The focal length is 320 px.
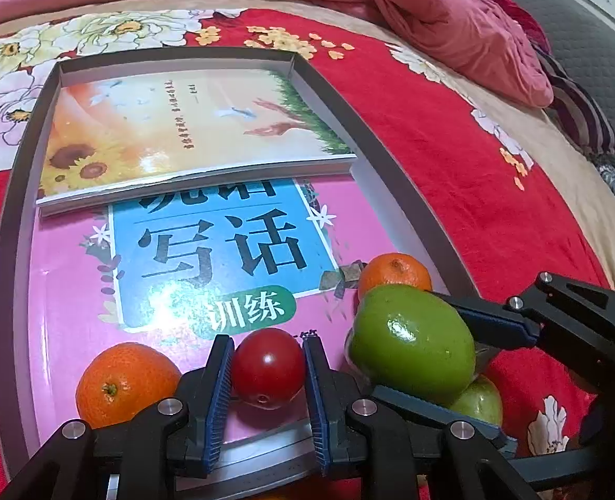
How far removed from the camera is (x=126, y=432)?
62mm

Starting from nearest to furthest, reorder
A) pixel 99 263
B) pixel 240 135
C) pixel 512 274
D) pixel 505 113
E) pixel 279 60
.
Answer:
pixel 99 263, pixel 240 135, pixel 512 274, pixel 279 60, pixel 505 113

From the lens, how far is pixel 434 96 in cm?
34.9

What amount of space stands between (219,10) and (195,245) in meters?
0.37

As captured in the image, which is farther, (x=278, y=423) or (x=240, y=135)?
(x=240, y=135)

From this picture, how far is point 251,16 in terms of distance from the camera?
0.34 metres

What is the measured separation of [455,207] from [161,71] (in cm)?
26.9

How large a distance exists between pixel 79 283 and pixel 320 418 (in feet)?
0.40

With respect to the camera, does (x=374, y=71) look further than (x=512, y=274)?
Yes

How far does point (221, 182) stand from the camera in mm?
179

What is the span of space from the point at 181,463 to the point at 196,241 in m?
0.11

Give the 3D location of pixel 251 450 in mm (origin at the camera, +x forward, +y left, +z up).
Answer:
(111, 21, -81)

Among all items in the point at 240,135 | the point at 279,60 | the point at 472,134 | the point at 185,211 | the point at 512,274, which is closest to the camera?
the point at 185,211

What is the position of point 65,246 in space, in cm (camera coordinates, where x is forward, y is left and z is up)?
(12.8, 12.0, 0.3)

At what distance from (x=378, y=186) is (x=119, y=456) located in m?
0.21

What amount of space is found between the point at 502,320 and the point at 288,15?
0.45m

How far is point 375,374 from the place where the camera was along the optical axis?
0.10m

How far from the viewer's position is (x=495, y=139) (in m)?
0.34

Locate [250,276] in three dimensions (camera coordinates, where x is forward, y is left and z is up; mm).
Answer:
(154, 27, -13)

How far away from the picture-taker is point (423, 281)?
0.492 ft

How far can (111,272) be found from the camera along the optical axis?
13.1 centimetres

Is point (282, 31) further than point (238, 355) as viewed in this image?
Yes

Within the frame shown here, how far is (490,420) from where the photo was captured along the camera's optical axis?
12.3cm
